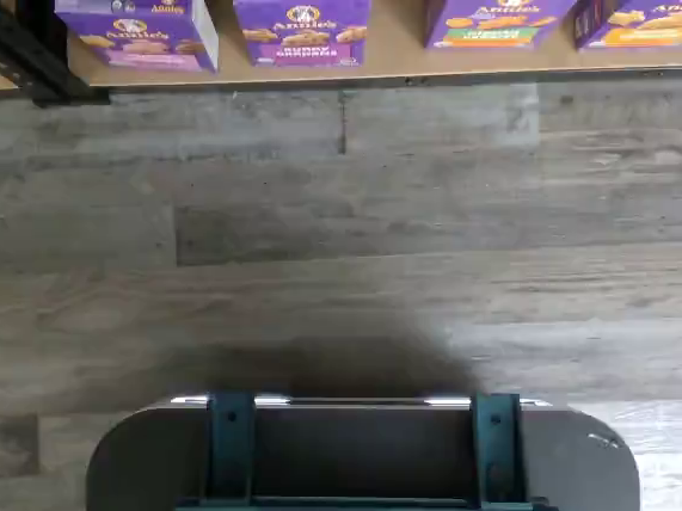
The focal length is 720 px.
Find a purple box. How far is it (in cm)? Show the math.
Location: (160, 35)
Edges: (80, 35), (216, 35)
Apparent size = 216 - 80 = 136 px
Actual size ≈ 15.6 cm
Depth = focal length × actual size / apparent size = 720 × 15.6 / 136 = 82.6 cm
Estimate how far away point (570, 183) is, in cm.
98.1
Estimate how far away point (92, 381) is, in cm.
99.5
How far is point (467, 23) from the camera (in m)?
0.820
